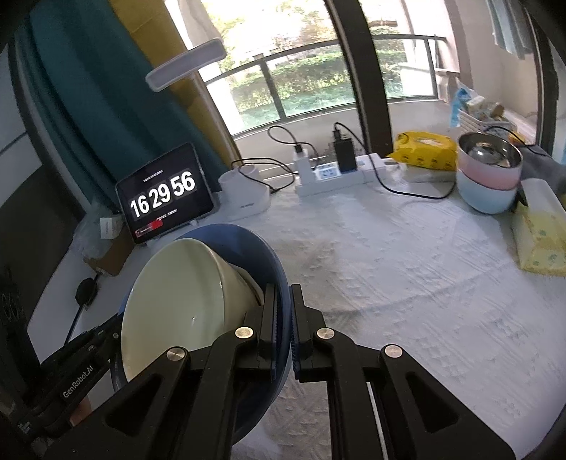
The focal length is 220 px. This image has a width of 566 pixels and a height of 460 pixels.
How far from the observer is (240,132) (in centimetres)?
192.4

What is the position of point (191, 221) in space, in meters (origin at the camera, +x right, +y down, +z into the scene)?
(-0.207, -0.019, 0.472)

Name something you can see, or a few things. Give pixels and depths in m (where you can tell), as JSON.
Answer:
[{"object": "yellow tissue pack", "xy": [541, 244]}, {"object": "counter", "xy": [408, 266], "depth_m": 0.248}]

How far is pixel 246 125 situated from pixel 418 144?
6.037 feet

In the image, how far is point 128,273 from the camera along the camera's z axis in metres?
0.428

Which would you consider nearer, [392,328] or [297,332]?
[297,332]

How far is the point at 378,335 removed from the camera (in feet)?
0.664

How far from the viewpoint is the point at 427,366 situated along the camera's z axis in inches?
6.06

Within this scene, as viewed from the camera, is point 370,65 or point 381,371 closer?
point 381,371

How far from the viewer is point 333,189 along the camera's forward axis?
419mm

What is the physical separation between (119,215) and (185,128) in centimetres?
28.3

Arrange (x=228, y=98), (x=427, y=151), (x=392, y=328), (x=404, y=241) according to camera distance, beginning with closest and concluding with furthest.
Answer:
1. (x=392, y=328)
2. (x=404, y=241)
3. (x=427, y=151)
4. (x=228, y=98)

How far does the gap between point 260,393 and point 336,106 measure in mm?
2044

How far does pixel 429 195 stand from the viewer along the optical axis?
1.049 feet

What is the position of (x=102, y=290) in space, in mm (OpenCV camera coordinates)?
(-466, 155, 414)

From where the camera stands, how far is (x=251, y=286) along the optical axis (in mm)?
130

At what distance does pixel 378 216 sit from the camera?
33.0 centimetres

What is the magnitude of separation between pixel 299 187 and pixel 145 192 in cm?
37.0
